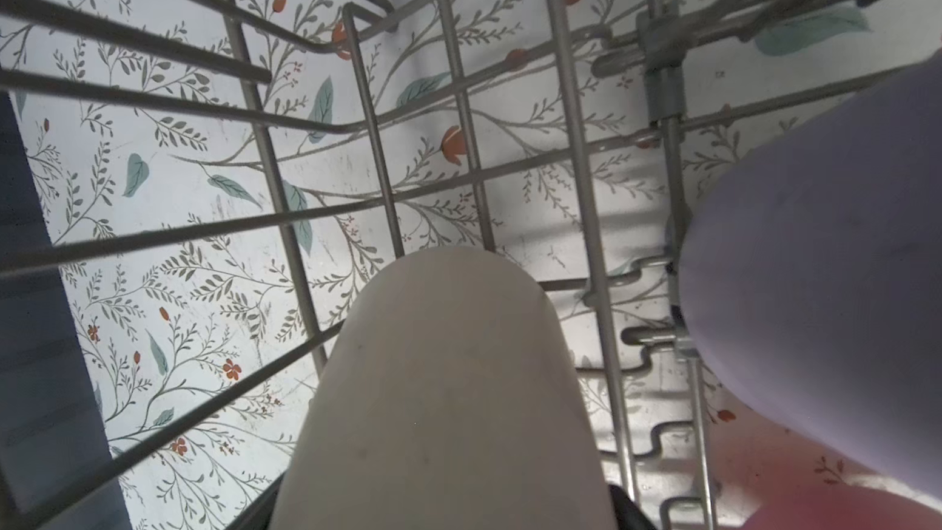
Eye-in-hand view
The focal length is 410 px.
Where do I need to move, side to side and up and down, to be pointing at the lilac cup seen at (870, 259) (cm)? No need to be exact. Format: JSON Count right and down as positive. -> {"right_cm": 6, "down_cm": -7}
